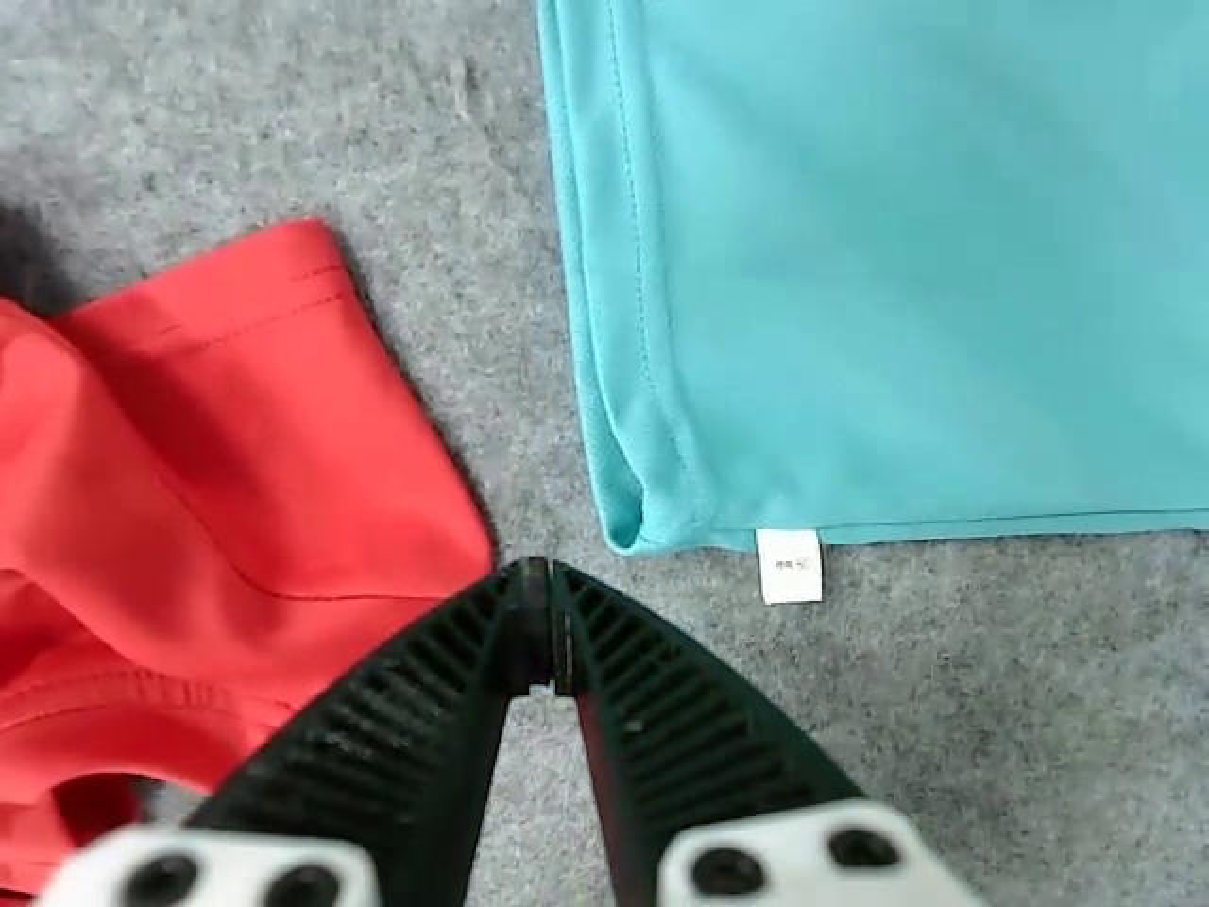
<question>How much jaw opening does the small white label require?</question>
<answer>~0.6 inches</answer>
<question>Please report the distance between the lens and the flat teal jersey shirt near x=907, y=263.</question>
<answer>~7.9 inches</answer>
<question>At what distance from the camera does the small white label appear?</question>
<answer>~8.3 inches</answer>
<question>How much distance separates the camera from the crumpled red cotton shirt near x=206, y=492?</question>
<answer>~8.0 inches</answer>
